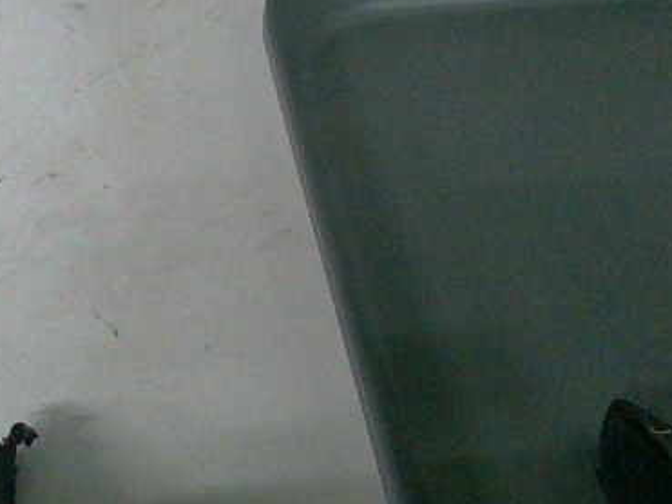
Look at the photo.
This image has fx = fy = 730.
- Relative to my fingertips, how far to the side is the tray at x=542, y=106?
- Estimate: 5.4 centimeters to the right.
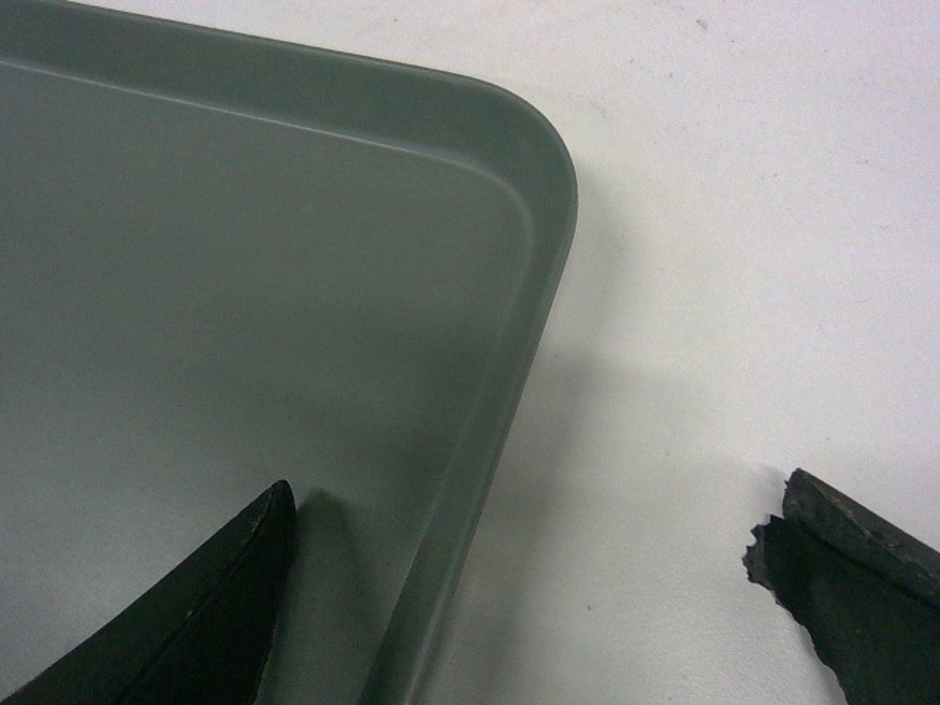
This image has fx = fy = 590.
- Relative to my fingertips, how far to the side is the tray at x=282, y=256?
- Estimate: 5.2 centimeters to the left.
